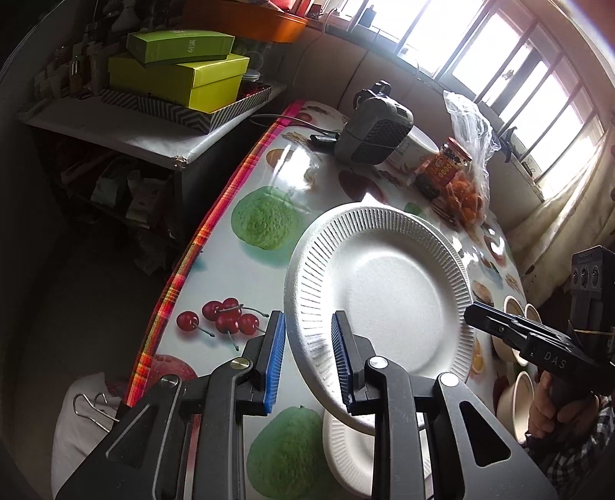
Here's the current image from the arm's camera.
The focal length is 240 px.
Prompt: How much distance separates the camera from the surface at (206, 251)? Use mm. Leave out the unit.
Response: 211

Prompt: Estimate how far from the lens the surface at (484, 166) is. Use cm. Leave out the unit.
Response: 45.0

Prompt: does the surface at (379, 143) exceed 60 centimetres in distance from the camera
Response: no

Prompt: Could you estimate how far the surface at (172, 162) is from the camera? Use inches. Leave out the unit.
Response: 10.4

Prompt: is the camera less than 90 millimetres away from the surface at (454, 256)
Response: no

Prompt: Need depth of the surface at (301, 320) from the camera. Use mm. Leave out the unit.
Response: 121

